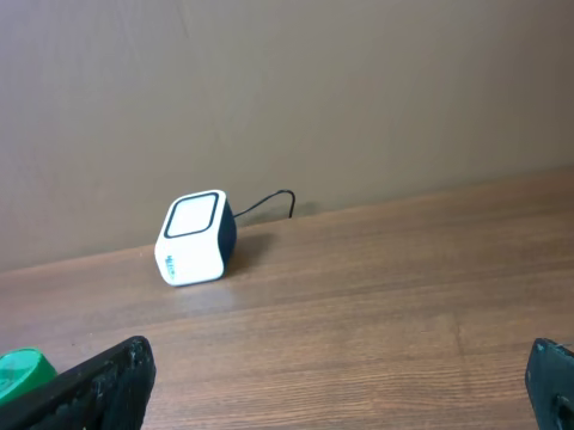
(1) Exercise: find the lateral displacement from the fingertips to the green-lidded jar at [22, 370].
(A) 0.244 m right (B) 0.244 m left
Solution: (B) 0.244 m left
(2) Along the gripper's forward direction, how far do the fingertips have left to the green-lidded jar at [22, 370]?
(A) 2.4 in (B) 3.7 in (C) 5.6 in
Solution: (C) 5.6 in
